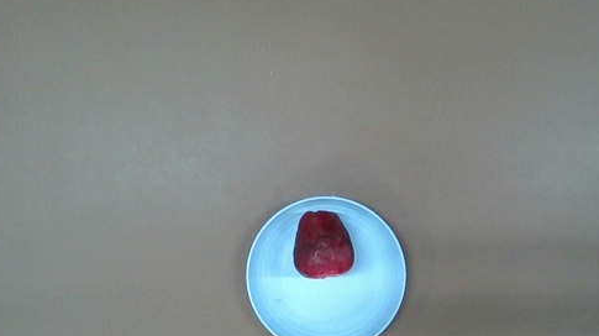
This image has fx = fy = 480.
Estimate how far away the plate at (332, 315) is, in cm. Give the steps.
True size: about 19.9 cm
Edges: (246, 275), (405, 275)
Size in pixels = 405 - 246 = 159 px
Depth = focal length * true size / size in pixels = 480 * 19.9 / 159 = 60.1 cm
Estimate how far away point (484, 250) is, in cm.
62.2
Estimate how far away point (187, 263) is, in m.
0.614
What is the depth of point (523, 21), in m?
0.599
